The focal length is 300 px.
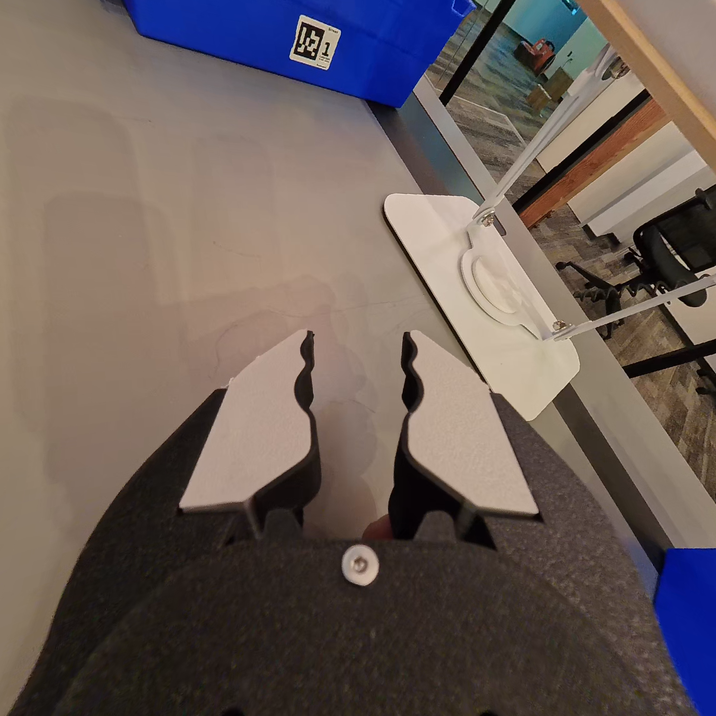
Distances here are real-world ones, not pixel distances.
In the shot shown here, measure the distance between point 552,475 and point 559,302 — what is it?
0.37m

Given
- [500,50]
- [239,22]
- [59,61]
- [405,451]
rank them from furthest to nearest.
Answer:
[500,50], [239,22], [59,61], [405,451]

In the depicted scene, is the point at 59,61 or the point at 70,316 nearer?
the point at 70,316

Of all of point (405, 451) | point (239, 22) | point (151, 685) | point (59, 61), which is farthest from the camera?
point (239, 22)

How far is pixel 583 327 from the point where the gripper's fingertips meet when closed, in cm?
22.6

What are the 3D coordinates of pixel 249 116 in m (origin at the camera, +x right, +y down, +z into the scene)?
(-0.082, -0.183, 0.228)

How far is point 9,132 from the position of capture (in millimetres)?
141

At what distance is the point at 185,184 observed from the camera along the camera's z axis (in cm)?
17.6

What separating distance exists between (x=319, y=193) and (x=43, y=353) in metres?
0.19

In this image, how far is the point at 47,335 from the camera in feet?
0.39

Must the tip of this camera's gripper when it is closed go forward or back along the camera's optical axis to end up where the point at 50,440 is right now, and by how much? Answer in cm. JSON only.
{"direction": "back", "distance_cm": 3.7}

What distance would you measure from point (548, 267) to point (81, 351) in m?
0.46

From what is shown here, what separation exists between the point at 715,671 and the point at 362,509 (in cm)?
22.4

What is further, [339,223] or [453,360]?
[339,223]

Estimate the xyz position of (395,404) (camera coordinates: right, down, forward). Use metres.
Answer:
(0.023, 0.029, 0.186)

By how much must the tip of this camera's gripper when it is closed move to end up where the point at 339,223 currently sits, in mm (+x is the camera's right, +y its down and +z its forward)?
(-15, -92, 85)

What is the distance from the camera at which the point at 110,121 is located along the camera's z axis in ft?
0.55

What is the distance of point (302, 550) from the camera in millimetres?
51

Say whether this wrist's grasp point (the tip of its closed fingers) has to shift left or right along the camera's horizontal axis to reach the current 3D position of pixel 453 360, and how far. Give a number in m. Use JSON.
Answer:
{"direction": "right", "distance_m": 0.033}

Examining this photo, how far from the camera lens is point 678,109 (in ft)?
0.49

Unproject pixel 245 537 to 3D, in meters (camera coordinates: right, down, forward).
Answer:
(-0.024, 0.039, 0.065)

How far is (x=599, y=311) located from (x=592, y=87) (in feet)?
9.33

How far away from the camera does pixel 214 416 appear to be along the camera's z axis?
0.08m

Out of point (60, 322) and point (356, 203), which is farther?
point (356, 203)

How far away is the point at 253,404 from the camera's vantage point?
0.280ft

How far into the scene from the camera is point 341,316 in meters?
0.19

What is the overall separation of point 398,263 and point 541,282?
0.22 metres
